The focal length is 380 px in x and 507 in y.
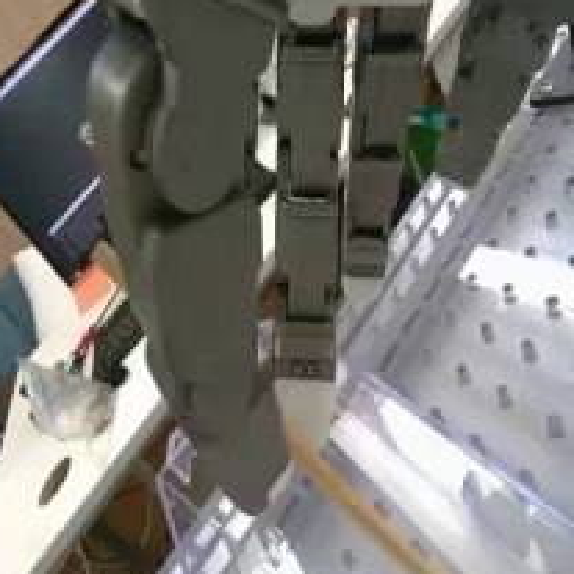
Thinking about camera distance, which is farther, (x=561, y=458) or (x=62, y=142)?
(x=62, y=142)

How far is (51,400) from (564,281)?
57.8 centimetres

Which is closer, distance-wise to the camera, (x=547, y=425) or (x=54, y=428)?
(x=547, y=425)

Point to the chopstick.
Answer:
[353,497]

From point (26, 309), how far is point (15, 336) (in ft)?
0.373

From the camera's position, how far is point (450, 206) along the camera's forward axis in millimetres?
303

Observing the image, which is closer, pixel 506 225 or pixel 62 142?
pixel 506 225

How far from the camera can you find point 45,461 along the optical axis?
63.2 centimetres

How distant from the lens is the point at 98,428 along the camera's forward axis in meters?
0.560

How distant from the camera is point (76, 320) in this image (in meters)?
1.002

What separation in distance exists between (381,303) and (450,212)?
0.263ft

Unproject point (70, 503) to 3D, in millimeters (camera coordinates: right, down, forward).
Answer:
(-288, 217, 505)

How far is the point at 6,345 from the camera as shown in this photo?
1893mm

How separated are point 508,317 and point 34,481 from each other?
70.4 cm

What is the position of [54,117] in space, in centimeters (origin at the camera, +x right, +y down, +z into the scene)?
(-47.0, -25.8, 76.1)

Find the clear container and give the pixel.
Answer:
[414,447]

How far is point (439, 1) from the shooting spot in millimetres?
762

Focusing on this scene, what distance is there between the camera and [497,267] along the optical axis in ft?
0.799

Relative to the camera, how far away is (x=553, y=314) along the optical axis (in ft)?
0.669
